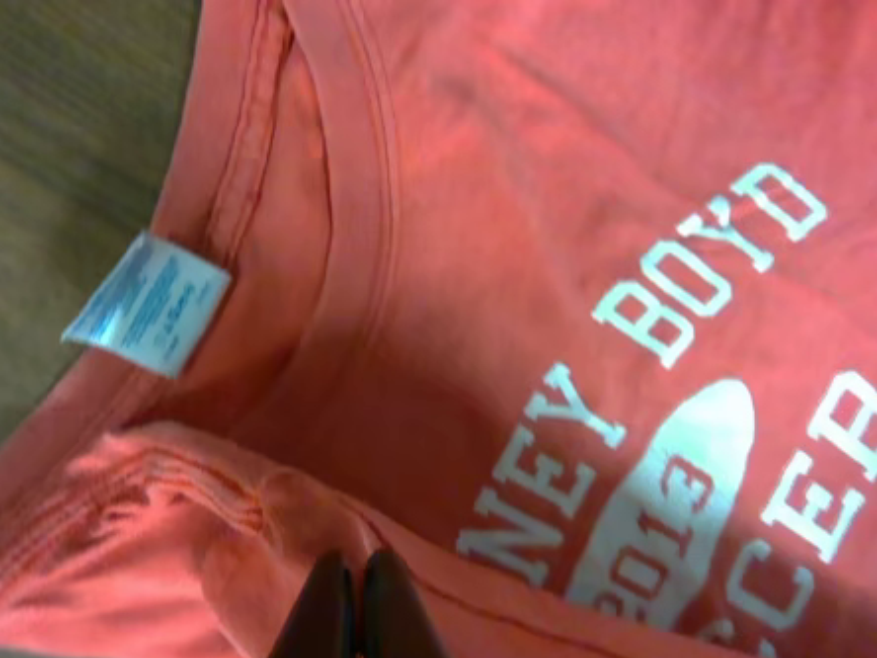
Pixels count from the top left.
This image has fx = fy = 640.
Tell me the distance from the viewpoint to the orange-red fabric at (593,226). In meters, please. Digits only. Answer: 0.219
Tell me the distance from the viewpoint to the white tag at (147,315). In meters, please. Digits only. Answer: 0.175
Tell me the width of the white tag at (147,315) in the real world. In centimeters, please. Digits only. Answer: 3.0
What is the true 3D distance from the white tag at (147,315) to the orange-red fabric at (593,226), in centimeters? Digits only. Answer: 14.8
